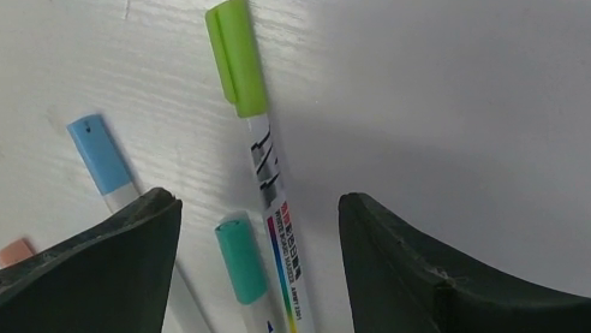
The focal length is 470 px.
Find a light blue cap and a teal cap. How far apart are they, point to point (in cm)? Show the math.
Light blue cap: pixel (90, 134), depth ≈ 18.1 cm
Teal cap: pixel (234, 232), depth ≈ 18.0 cm
Offset across the image ≈ 6.7 cm
Depth offset = 18.1 - 18.0 = 0.1 cm
Straight-line distance = √(offset across the image² + depth offset²) = √(6.7² + 0.1²) = 6.7 cm
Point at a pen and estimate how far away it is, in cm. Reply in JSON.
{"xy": [228, 23], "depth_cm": 16.1}
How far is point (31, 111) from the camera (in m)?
0.189
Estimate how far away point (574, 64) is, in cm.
15.4
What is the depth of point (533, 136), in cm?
16.1
